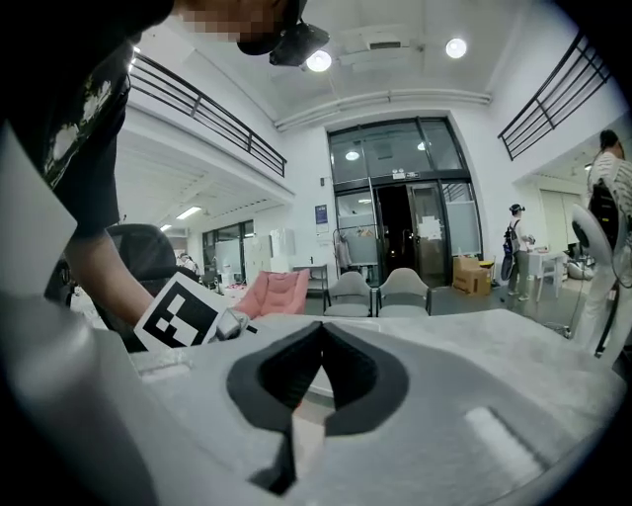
i need the depth for the spot at (260, 239)
Measure in m. Leave out the unit. Answer: 3.94
Give a pixel on a pink chair, and its distance along the optical axis in m. Answer: (273, 294), 1.65 m
Estimate how far the spot at (381, 251) lies from the spot at (385, 271) in the physical scene. Measure in m. Leave out the unit. Answer: 0.52
